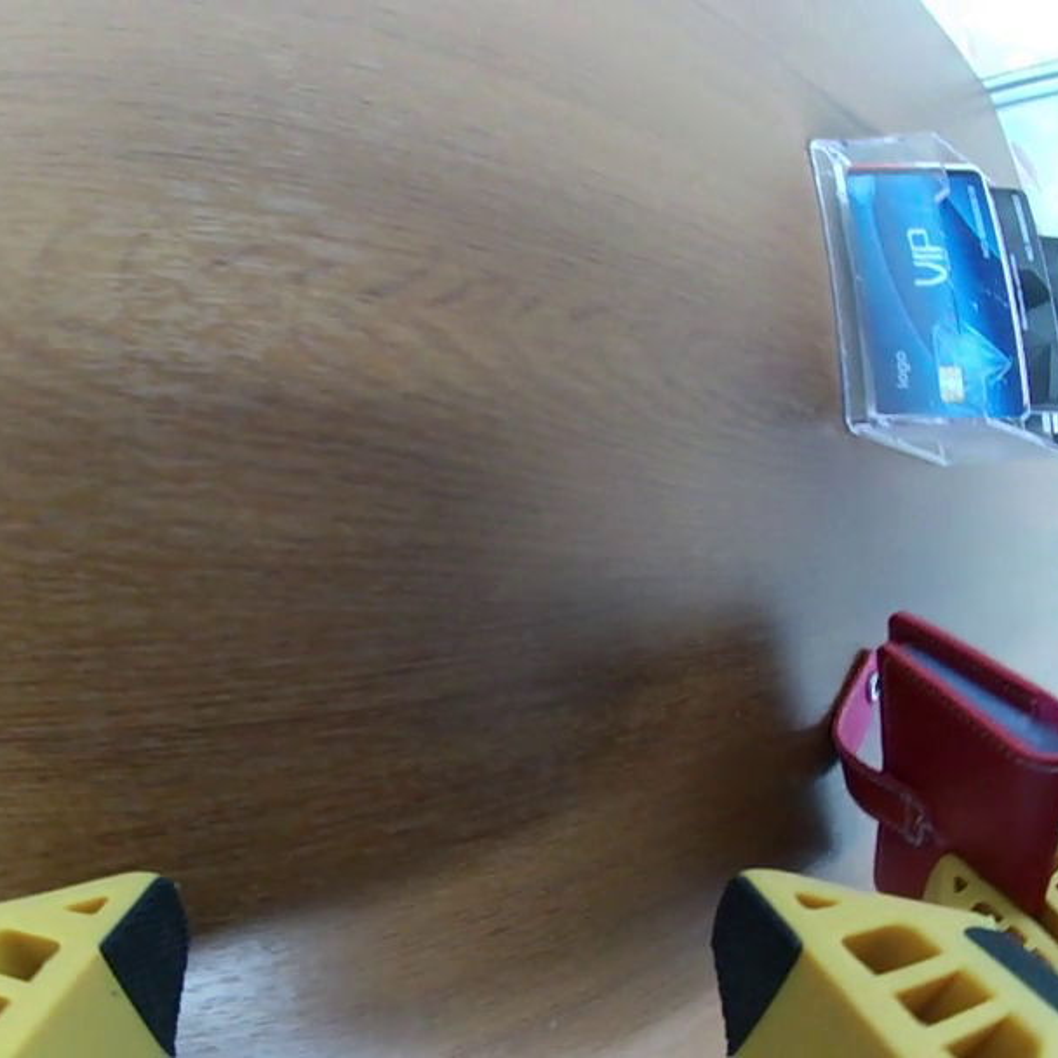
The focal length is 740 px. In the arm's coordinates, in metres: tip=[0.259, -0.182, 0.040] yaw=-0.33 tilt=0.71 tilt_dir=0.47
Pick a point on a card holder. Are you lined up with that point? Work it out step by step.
Card holder: at (954, 764)
Spot straight below the gripper: (375, 833)
Gap right in the image ~ 0.134 m
Gap up in the image ~ -0.006 m (as if seen from straight overhead; perspective puts the point's pixel above the landing spot)
Image right, in the arm's axes = (cos(yaw), sin(yaw)) = (cos(-0.33), sin(-0.33)) = (0.946, -0.324)
Image up, in the arm's axes = (-sin(yaw), cos(yaw)) = (0.324, 0.946)
Move = gap right * image right + gap up * image up = 0.134 * (0.946, -0.324) + (-0.006) * (0.324, 0.946) = (0.125, -0.049) m
Goal = tip + move = (0.259, -0.182) + (0.125, -0.049) = (0.384, -0.231) m
Distance to move = sqrt(0.125**2 + (-0.049)**2) = 0.134 m
Lined up (within 0.02 m)? 0.134 >= 0.02, so no
